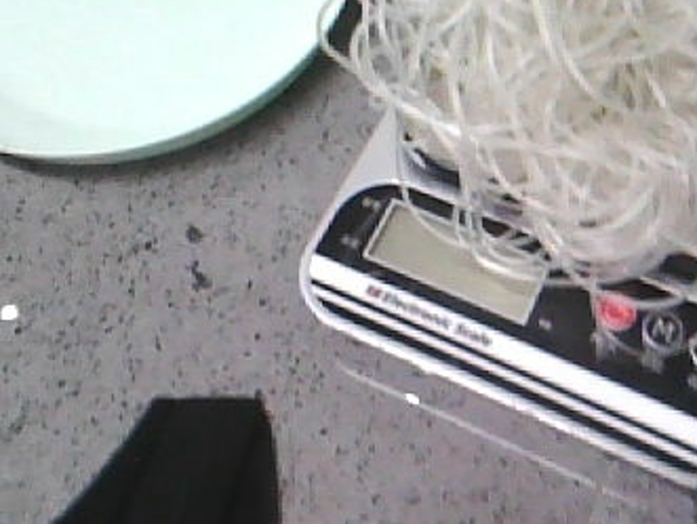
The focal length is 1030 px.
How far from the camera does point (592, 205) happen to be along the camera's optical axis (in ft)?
0.920

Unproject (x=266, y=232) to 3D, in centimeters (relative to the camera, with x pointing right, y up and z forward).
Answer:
(-2.7, 1.0, 35.5)

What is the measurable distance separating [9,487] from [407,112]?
163 mm

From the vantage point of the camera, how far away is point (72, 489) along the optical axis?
32.5 cm

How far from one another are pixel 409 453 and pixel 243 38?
165 millimetres

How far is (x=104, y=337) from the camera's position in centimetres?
34.5

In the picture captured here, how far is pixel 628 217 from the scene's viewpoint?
0.277 m

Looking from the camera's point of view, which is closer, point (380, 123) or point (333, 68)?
point (380, 123)

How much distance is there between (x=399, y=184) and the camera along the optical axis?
332mm

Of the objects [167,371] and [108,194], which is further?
[108,194]

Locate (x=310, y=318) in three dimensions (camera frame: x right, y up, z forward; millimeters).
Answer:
(-12, -18, 339)

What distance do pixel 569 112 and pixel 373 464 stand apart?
120 millimetres

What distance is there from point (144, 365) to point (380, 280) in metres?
0.080

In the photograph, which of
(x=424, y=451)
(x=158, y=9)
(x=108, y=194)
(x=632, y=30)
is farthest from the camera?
(x=158, y=9)

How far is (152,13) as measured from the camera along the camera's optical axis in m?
0.397

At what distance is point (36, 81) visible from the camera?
1.277 feet

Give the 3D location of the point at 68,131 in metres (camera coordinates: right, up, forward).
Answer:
(-0.097, 0.046, 0.374)

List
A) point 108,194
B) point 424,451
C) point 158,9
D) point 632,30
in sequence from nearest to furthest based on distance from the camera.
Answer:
1. point 632,30
2. point 424,451
3. point 108,194
4. point 158,9

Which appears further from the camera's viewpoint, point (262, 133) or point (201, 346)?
point (262, 133)

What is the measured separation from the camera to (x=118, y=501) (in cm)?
9.4

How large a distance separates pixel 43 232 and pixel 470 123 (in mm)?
158

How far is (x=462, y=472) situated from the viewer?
31.2 cm
